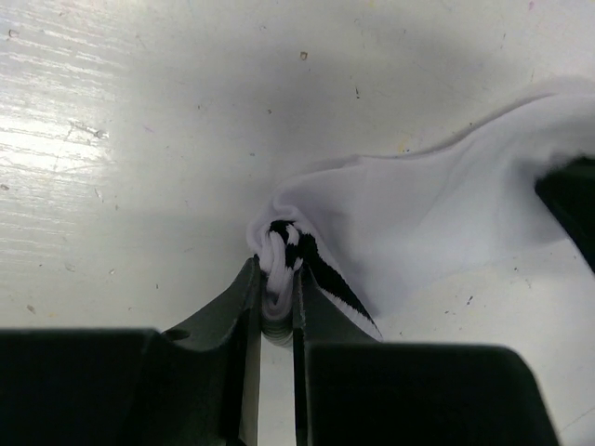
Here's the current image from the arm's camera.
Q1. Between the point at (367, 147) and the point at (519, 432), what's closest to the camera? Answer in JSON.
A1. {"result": "point at (519, 432)"}

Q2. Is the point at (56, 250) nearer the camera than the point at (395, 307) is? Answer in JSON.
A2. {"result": true}

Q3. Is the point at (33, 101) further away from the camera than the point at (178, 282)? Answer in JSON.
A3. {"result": false}

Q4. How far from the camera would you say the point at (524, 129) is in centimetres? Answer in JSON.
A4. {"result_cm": 16.8}

